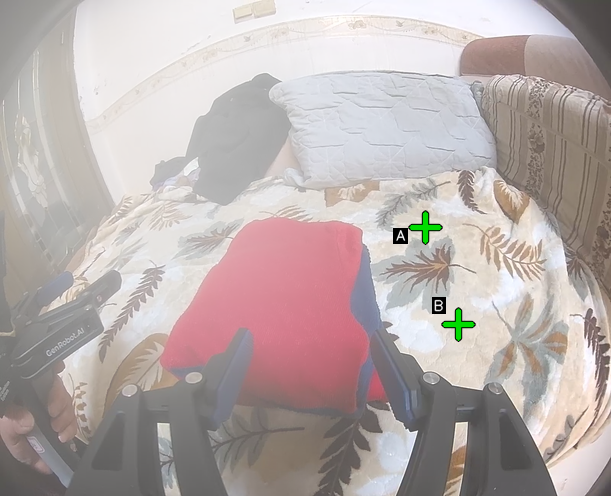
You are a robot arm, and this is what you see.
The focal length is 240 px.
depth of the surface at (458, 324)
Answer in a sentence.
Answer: The picture puts the surface at (458, 324) at a depth of 21.4cm.
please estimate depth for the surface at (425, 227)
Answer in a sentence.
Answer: From the lens, the surface at (425, 227) is about 35.2cm away.
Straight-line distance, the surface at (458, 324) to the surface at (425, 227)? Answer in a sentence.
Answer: A straight line from the surface at (458, 324) to the surface at (425, 227) would be 19.2cm long.
